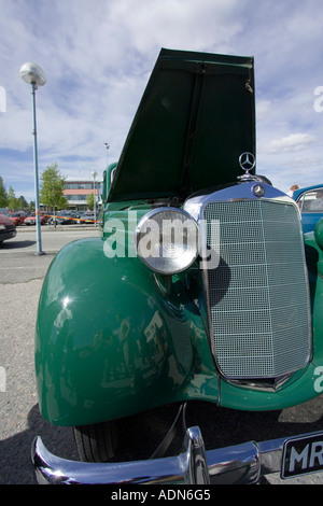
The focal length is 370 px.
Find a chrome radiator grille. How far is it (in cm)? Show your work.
Position in the image: (257, 290)
Endpoints: (253, 201), (264, 376)
Size in pixels = sqrt((264 - 253)^2 + (376 - 201)^2) = 175 px
Physical size ≈ 56.3 cm
Depth = focal length * physical size / size in pixels = 370 * 56.3 / 175 = 119.0 cm
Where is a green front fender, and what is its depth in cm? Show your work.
Position in the image: (111, 337)
Endpoints: (66, 247), (145, 408)
Size in pixels = sqrt((145 - 66)^2 + (408 - 247)^2) = 179 px
Physical size ≈ 49.4 cm
Depth = focal length * physical size / size in pixels = 370 * 49.4 / 179 = 102.1 cm
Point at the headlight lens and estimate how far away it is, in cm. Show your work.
Position in the image: (167, 240)
Endpoints: (157, 209), (177, 271)
Size in pixels = sqrt((177 - 157)^2 + (271 - 209)^2) = 65 px
Physical size ≈ 19.8 cm
Depth = focal length * physical size / size in pixels = 370 * 19.8 / 65 = 112.7 cm
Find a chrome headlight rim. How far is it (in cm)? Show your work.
Position in the image: (159, 259)
Endpoints: (163, 207), (172, 273)
Size in pixels = sqrt((172 - 163)^2 + (273 - 207)^2) = 67 px
Physical size ≈ 20.3 cm
Depth = focal length * physical size / size in pixels = 370 * 20.3 / 67 = 112.1 cm
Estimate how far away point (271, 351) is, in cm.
114.9
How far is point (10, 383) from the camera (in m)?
1.698
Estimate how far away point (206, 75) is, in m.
1.720
